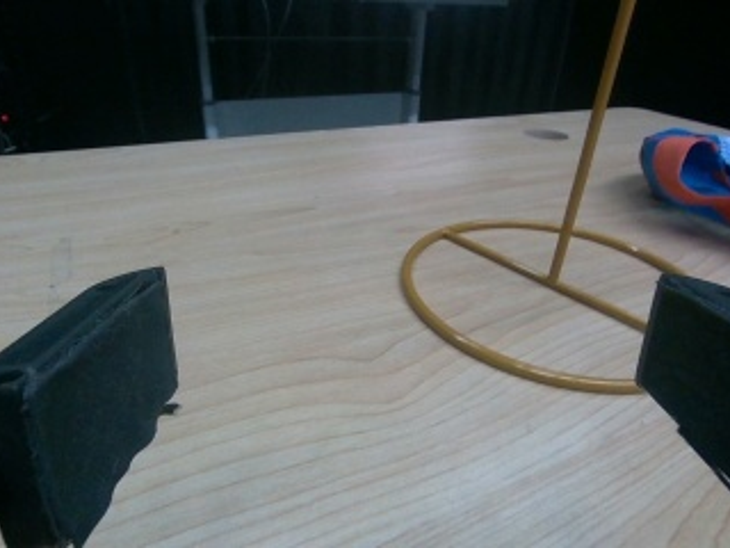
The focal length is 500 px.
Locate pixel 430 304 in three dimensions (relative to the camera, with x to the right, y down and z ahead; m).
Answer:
(0.032, 0.015, 0.244)

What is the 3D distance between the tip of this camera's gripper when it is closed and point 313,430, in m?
0.080

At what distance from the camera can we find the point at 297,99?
68.99 inches

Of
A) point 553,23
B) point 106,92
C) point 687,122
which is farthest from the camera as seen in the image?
point 553,23

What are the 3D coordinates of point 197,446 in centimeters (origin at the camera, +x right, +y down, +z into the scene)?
(-5.5, 5.7, 16.2)

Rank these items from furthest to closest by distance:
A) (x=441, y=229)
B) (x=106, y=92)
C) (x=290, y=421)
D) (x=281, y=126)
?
(x=281, y=126)
(x=106, y=92)
(x=441, y=229)
(x=290, y=421)

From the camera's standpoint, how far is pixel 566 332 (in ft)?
0.748

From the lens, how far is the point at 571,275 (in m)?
0.276

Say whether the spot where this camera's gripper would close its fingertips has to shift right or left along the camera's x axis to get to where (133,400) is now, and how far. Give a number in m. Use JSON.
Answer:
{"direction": "left", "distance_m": 0.046}

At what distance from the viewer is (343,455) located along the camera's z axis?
16.2 centimetres

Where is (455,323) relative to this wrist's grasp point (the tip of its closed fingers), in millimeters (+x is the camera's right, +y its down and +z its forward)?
(33, 16, 118)

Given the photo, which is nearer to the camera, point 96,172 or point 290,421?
point 290,421

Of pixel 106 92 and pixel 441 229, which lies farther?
pixel 106 92

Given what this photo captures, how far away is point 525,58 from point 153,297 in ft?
8.952

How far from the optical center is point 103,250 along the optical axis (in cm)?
27.9

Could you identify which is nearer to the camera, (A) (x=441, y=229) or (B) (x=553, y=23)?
(A) (x=441, y=229)

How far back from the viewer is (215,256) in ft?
0.909

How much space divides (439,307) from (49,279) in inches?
7.80

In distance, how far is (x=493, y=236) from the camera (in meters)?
0.316

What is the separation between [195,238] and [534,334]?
200 mm

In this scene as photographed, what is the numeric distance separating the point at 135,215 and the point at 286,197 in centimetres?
10.2

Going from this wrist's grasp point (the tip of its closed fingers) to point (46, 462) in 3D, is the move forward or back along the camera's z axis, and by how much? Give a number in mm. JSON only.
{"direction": "back", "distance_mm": 56}

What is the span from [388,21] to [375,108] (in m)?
0.338

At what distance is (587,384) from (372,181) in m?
0.247

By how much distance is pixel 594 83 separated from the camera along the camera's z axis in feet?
4.854

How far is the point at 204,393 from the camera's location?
183 millimetres

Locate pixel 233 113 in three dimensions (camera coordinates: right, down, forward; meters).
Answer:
(-0.444, -0.545, 1.664)
